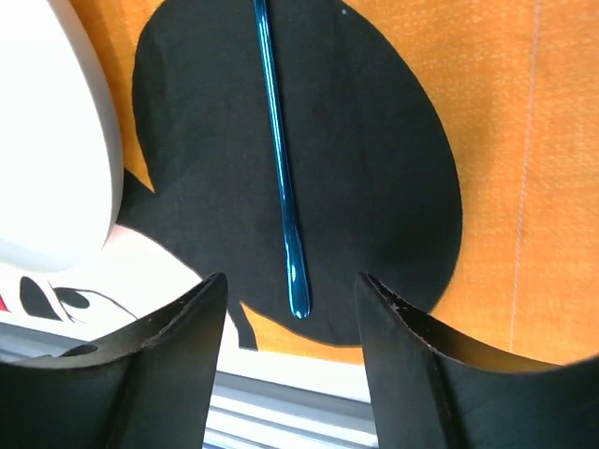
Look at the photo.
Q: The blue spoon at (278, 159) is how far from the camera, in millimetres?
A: Roughly 144 mm.
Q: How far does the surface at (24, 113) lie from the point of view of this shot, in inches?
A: Roughly 7 in.
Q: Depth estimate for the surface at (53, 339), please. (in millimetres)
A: Roughly 310 mm.
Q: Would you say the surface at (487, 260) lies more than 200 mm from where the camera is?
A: No.
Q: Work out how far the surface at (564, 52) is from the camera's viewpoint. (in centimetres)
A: Roughly 10 cm.
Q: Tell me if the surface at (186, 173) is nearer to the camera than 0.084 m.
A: No.
